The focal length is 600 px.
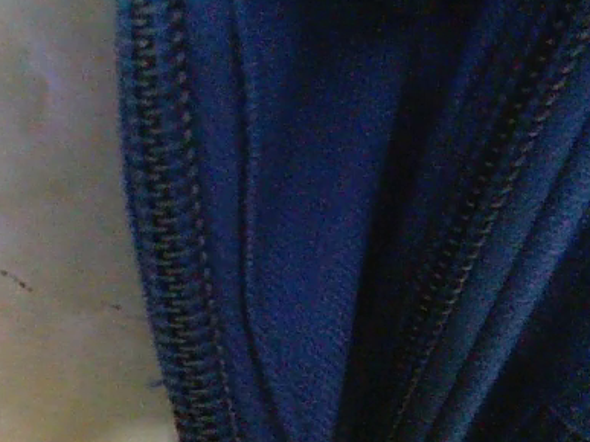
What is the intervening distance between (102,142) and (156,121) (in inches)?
0.83

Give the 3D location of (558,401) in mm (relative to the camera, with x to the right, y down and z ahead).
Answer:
(38, 26, 88)

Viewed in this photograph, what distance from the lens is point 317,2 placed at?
73mm

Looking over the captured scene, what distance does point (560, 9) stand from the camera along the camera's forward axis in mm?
73

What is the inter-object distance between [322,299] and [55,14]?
0.149 ft

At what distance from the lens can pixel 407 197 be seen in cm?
8.7

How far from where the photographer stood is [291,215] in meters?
0.07

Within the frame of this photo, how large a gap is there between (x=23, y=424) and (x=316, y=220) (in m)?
0.05

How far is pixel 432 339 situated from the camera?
0.280 feet

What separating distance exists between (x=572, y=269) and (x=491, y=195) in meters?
0.02

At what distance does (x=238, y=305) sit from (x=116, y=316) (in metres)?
0.03

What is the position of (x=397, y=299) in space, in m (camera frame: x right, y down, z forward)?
(0.015, 0.012, 0.089)

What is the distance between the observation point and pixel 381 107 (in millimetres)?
82

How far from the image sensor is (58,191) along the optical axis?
0.07 m

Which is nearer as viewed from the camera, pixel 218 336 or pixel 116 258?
pixel 218 336

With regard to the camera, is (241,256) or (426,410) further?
(426,410)

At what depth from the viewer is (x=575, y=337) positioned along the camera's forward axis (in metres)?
0.09

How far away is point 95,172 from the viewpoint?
76 mm

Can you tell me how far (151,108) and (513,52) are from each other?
46 mm

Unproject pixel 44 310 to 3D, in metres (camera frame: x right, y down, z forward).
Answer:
(-0.033, 0.012, 0.076)

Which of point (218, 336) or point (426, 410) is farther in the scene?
point (426, 410)
